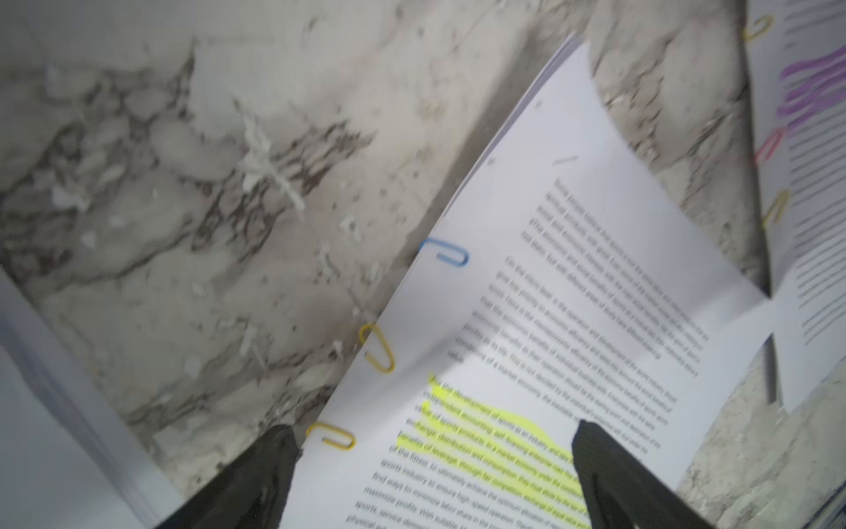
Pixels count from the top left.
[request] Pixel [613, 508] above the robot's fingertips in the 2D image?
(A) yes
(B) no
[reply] B
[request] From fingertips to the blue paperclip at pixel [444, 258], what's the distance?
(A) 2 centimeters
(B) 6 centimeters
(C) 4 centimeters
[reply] B
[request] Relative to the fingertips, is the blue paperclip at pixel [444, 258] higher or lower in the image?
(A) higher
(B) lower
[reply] A
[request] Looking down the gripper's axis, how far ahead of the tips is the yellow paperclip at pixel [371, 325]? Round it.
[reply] 3 centimeters
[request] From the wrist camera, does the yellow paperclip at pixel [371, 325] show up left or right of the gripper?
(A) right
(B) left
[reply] B
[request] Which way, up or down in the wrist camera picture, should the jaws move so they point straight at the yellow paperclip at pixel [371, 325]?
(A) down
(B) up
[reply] B
